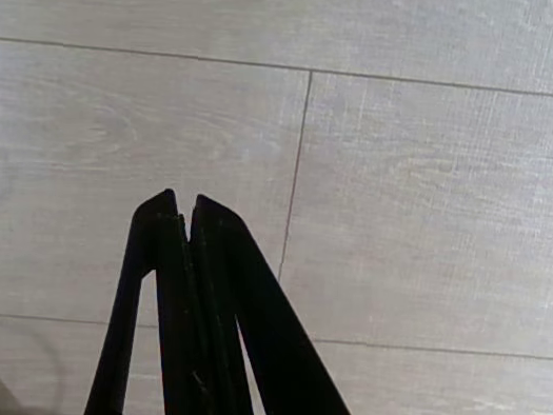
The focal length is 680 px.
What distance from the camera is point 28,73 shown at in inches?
17.28

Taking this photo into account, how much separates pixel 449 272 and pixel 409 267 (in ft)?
0.099

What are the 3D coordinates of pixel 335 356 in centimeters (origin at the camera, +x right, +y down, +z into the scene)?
(4.2, 11.2, 52.4)

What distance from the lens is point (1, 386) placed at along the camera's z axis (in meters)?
0.472

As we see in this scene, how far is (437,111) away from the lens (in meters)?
0.505

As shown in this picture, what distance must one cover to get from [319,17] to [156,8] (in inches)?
4.31

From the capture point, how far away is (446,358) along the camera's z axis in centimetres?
54.0

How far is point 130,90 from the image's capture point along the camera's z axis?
1.496ft

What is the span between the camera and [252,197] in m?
0.489

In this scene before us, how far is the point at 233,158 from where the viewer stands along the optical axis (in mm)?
480

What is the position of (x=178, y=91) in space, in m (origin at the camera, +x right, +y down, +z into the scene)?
(-0.068, -0.079, 0.463)

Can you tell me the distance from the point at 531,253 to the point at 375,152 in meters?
0.141

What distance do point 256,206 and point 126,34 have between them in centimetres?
14.9

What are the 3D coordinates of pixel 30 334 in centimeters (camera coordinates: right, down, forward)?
(-18.0, 9.3, 47.1)

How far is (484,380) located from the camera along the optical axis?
1.802 feet

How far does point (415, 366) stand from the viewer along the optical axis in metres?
0.537

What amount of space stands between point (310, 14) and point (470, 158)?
0.153 m

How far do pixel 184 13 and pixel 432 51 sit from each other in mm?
171
